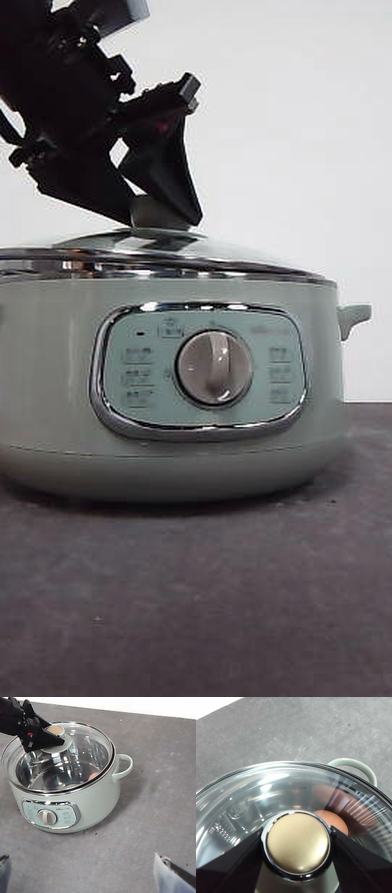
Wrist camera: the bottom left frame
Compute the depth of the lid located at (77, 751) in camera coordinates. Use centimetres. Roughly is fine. Somewhere near 66 centimetres.
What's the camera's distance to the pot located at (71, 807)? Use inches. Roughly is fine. Depth: 20 inches.
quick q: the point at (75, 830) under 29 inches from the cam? yes
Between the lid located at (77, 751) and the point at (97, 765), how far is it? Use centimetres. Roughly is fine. Estimated: 6 centimetres.
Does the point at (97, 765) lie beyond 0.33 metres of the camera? yes
